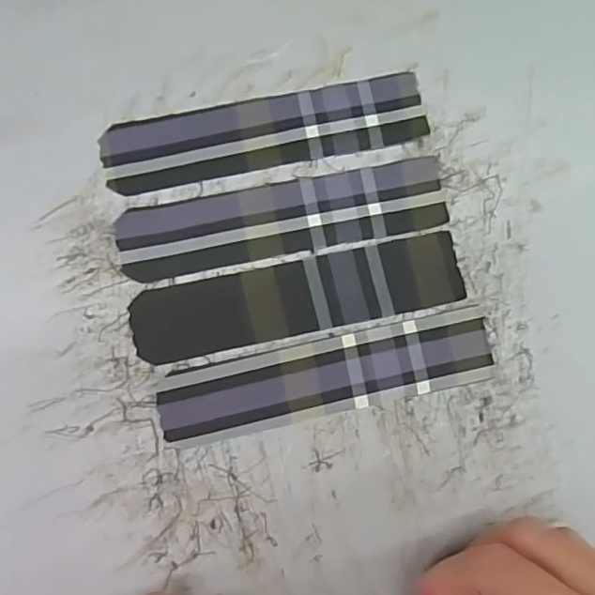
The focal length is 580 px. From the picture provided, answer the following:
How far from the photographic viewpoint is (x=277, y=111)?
0.258 metres

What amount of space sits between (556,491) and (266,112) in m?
0.205

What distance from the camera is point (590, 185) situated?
263 mm

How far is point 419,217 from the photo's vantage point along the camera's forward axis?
257 mm

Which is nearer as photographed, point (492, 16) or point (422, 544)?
point (422, 544)

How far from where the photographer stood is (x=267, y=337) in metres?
0.246

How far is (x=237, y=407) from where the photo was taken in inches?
9.56

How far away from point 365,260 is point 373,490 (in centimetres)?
9.7

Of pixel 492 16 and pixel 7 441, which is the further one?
pixel 492 16

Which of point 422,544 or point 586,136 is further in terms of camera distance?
point 586,136

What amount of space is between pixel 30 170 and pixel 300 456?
16.6 cm

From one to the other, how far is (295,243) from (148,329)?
0.237 feet

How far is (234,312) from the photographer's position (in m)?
0.247

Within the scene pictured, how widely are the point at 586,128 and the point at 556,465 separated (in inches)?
5.96

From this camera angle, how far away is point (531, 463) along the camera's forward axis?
24.7 centimetres

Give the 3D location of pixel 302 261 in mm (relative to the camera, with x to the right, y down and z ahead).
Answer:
(2, -16, 252)

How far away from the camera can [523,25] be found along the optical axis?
10.62 inches

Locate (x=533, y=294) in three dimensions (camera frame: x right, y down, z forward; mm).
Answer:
(104, -1, 256)

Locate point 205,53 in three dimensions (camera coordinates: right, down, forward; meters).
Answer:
(-0.041, -0.109, 0.259)

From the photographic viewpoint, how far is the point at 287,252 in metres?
0.252
